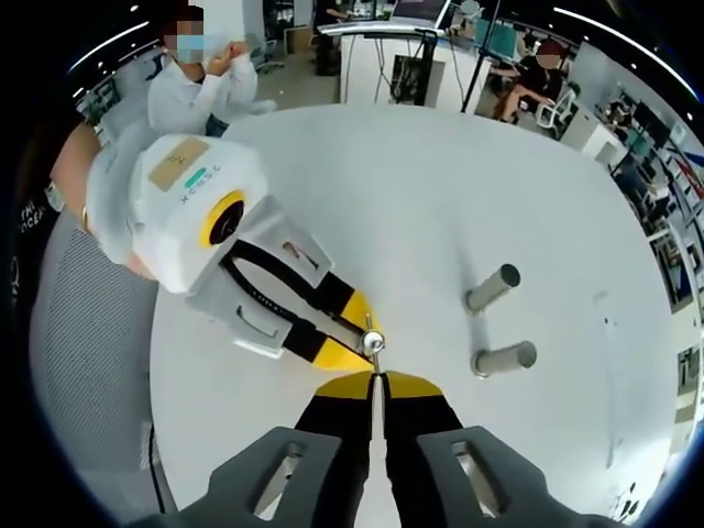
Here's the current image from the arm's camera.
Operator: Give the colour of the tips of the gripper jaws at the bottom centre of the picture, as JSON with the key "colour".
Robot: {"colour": "yellow"}
Operator: Tell me how far into the scene the table @ <363, 182> sits, measured from the camera. Round it.
Robot: 0.27 metres
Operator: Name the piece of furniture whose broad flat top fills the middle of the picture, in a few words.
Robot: A table
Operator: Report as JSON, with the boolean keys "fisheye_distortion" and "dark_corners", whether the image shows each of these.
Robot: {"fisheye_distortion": true, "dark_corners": true}
